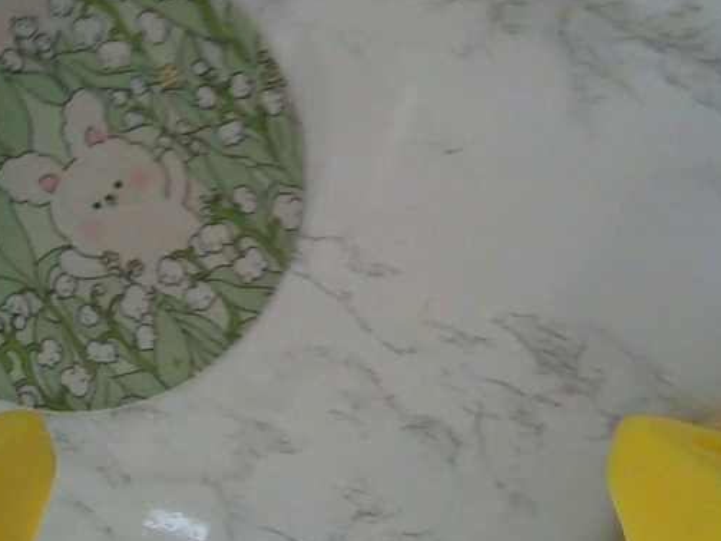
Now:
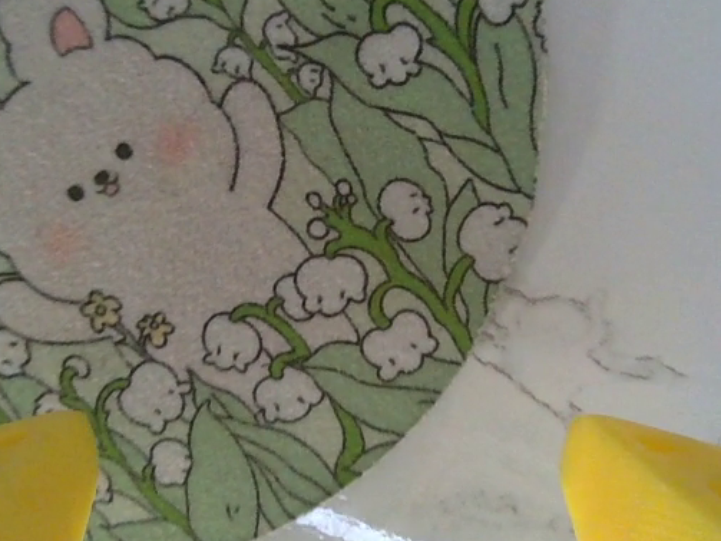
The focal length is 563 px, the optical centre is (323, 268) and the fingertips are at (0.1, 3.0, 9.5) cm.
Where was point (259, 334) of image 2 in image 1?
[184, 265]
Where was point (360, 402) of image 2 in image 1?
[235, 296]
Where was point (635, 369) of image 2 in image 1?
[373, 270]
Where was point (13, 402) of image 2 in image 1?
[68, 311]
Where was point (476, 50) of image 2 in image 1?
[267, 127]
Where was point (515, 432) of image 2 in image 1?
[319, 309]
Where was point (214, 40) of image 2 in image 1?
[154, 134]
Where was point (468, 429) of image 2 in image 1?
[294, 310]
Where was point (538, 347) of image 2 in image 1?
[321, 263]
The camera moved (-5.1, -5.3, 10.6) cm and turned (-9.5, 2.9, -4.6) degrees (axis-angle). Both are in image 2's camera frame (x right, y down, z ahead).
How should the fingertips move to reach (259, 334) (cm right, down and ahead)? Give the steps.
Match in image 1: (184, 265)
Lens distortion: small
With the camera's turn undone = (184, 265) rotated by (9.5, -2.9, 4.6) degrees = (155, 157)
Parallax in y = 157 - 334 = -177 px
Pixels from centre = 157 - 268 = -111 px
Depth = (focal length · move down - pixels from centre · move ahead) / parallax = (563 · (-5.3) - (-111) · 10.6) / (-177) = (-2983.9 - (-1176.6)) / (-177) = -1807.3 / (-177) = 10.2 cm
Right of the camera = (x - centre x) · depth / focal length = (259 - 323) · 10.2 / 563 = -1.2 cm
Down from the camera = (y - centre y) · depth / focal length = (334 - 268) · 10.2 / 563 = 1.2 cm
From the fingertips = (right, down, depth) - fingertips = (-1.2, 1.2, 10.2) - (0.1, 3.0, 9.5) = (-1.3, -1.8, 0.7) cm
If I closed now, would that point be between the fingertips? maybe
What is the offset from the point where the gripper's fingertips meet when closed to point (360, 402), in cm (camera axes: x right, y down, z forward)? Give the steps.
Match in image 1: (235, 296)
Lens distortion: small
With the camera's turn undone = (235, 296) rotated by (9.5, -2.9, 4.6) degrees = (207, 194)
Parallax in y = 194 - 402 = -208 px
Pixels from centre = 194 - 268 = -74 px
Depth = (focal length · move down - pixels from centre · move ahead) / parallax = (563 · (-5.3) - (-74) · 10.6) / (-208) = (-2983.9 - (-784.4)) / (-208) = -2199.5 / (-208) = 10.6 cm
Right of the camera = (x - centre x) · depth / focal length = (360 - 323) · 10.6 / 563 = 0.7 cm
Down from the camera = (y - centre y) · depth / focal length = (402 - 268) · 10.6 / 563 = 2.5 cm
From the fingertips = (right, down, depth) - fingertips = (0.7, 2.5, 10.6) - (0.1, 3.0, 9.5) = (0.6, -0.5, 1.1) cm
If I closed now, would that point be between the fingertips? maybe
